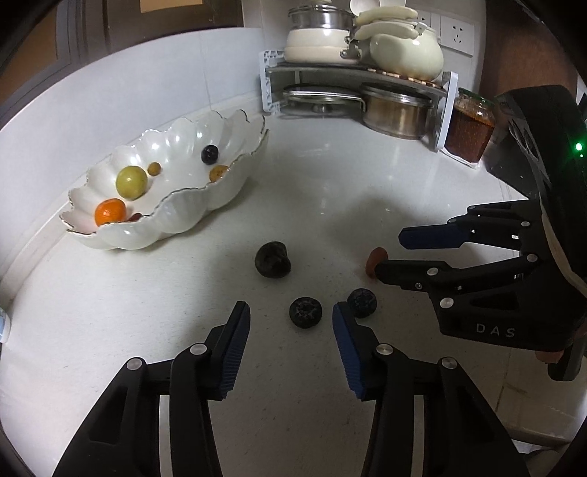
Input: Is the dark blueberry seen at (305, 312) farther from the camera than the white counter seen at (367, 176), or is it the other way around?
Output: The white counter
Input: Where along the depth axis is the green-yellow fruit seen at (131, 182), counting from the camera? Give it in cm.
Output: About 23.5 cm
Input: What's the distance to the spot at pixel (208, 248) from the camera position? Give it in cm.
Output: About 20.3 cm
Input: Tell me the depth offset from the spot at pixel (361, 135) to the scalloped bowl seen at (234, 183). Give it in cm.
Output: About -18.3 cm
